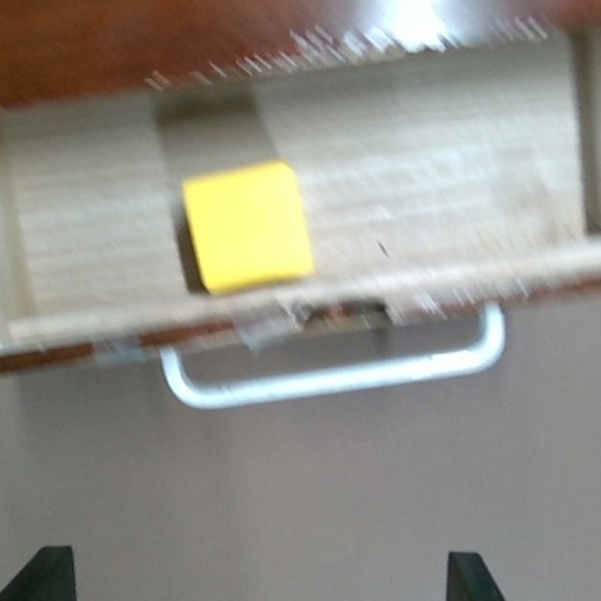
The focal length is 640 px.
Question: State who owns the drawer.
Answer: Can't tell from the photo

Question: Is the fingertip distance to the block @ x=246, y=225 shorter than 300 mm?
Answer: yes

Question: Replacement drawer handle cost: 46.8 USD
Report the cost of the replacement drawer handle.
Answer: 46.8 USD

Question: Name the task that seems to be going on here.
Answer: Opening or closing a drawer, or moving an item in it

Question: To line the tool tip up with the spot @ x=436, y=171, do you move up or down in the image?
Answer: up

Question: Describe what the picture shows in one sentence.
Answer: A slightly blurry view from above shows an open wooden drawer with a pale metal handle and a yellow block inside, with the dark tips of a gripper at the bottom edge.

Question: If you want to line up with the spot @ x=436, y=171, is it a left or a right move?
Answer: right

